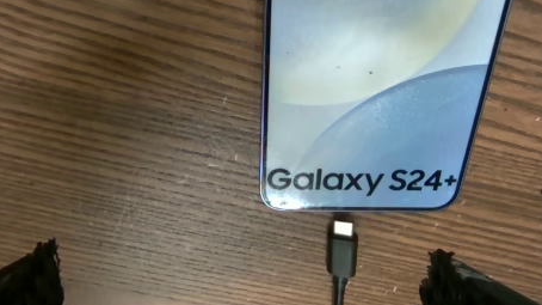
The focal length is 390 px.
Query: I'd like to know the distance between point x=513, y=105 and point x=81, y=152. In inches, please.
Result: 6.4 in
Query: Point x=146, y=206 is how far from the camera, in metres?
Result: 0.155 m
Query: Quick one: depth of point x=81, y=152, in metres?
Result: 0.143 m
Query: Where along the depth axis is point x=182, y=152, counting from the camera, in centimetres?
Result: 14.6 cm
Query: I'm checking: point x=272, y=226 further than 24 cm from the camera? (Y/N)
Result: N
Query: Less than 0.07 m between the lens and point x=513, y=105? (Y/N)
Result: N
